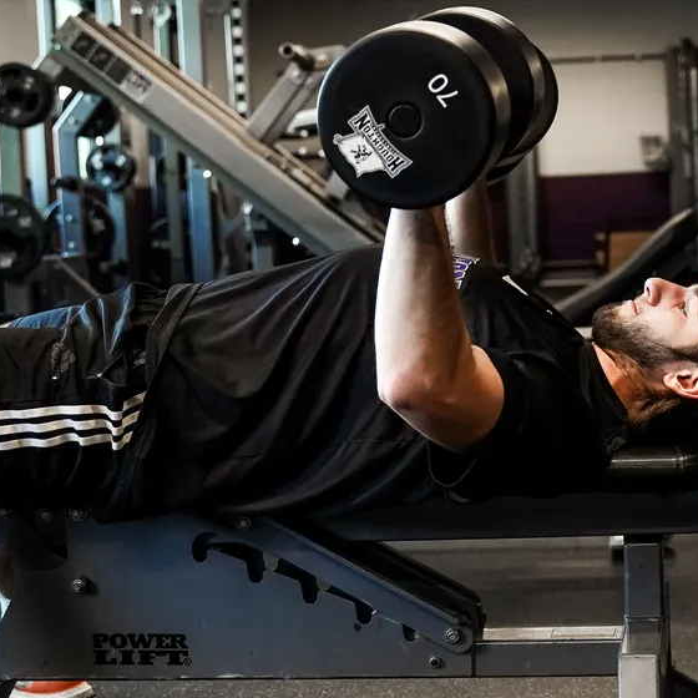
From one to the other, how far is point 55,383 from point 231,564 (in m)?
0.31

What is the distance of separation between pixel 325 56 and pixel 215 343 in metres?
4.33

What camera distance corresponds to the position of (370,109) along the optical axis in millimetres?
1498

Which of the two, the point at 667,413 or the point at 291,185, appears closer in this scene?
the point at 667,413

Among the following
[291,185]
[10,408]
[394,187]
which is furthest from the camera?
[291,185]

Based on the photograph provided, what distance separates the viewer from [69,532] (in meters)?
1.90

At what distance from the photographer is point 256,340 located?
1.86 m

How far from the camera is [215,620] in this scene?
6.26 feet

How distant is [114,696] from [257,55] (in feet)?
33.3

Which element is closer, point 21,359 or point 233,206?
point 21,359

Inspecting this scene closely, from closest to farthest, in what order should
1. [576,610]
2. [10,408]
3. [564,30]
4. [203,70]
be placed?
[10,408]
[576,610]
[203,70]
[564,30]

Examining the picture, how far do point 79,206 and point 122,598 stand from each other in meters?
5.09

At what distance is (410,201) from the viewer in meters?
1.48

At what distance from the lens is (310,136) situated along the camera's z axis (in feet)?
24.2

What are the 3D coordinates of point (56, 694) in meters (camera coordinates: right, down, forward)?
(-0.47, 0.55, 2.49)

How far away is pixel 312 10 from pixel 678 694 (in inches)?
411

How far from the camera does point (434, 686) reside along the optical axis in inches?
101

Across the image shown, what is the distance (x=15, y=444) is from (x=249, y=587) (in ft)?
1.10

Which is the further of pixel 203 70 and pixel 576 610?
pixel 203 70

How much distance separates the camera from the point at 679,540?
3753 mm

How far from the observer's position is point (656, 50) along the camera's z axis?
11.8m

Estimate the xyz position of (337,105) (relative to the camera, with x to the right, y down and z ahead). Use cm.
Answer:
(-1, -24, 151)

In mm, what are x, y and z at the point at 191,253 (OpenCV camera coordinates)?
(-776, -469, 7667)
